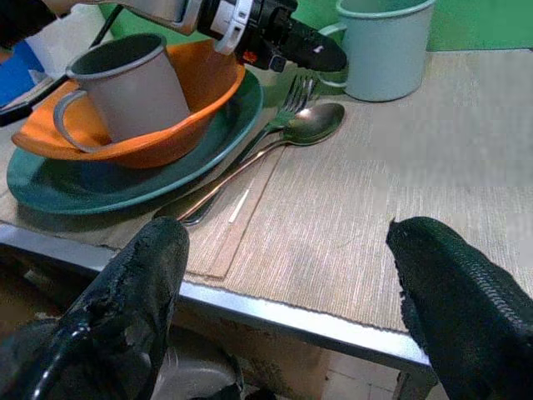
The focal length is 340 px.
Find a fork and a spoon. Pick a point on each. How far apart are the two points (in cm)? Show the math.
Fork: at (287, 114), depth ≈ 31.7 cm
Spoon: at (312, 125), depth ≈ 30.1 cm
Offset in the image plane ≈ 2.5 cm
Depth offset = 31.7 - 30.1 = 1.6 cm
Straight-line distance = sqrt(offset in the image plane^2 + depth offset^2) = sqrt(2.5^2 + 1.6^2) = 3.0 cm
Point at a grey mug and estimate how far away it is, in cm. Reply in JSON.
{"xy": [136, 87], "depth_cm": 26.0}
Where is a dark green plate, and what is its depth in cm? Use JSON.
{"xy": [125, 187], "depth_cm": 28.3}
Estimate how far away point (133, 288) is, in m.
0.07
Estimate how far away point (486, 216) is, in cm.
20.7
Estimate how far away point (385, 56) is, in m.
0.28
